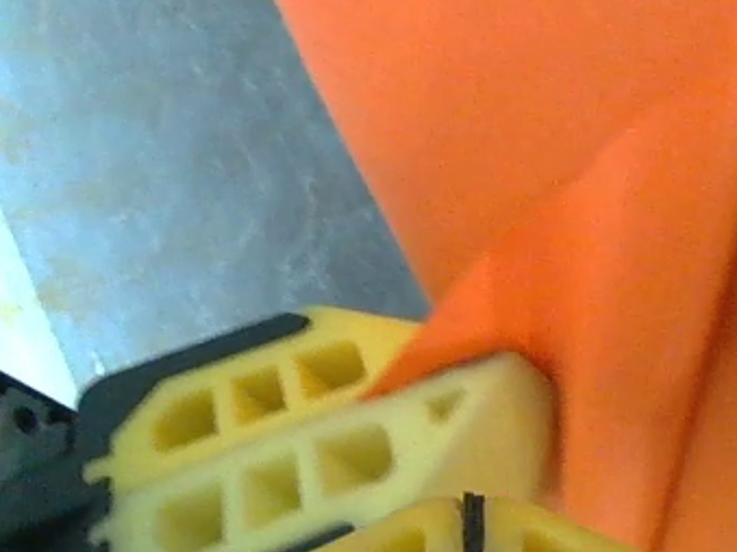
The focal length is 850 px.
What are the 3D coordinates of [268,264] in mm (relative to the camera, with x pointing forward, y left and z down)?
(223, 25, -3)

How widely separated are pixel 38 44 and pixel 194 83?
17.2cm

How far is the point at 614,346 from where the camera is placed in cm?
11.2

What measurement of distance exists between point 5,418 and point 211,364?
0.05 meters

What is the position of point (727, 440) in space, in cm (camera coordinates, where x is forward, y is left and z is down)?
(10.3, -4.5, 2.1)

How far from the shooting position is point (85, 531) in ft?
0.42

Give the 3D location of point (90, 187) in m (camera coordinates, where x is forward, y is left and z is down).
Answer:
(0.373, 0.116, -0.038)

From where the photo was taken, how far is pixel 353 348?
0.14 metres

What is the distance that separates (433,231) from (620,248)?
0.05 m

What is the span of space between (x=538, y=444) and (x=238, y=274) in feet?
0.46

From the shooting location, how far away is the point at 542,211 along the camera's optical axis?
0.12 m

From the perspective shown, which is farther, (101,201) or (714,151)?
(101,201)

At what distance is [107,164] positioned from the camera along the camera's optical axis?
330mm

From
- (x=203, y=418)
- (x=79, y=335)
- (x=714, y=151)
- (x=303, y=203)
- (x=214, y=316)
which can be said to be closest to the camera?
(x=714, y=151)

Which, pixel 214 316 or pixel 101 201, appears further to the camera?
pixel 101 201

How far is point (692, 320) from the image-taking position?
0.10 m

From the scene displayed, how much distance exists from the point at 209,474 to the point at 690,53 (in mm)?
86

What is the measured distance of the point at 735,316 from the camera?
9.4 cm

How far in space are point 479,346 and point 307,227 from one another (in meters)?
0.07

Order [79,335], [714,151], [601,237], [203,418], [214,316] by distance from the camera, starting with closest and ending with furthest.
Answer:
[714,151]
[601,237]
[203,418]
[214,316]
[79,335]

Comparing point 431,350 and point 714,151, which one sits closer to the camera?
point 714,151

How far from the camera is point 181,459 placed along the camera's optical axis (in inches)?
5.16

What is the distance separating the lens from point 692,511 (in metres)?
0.11
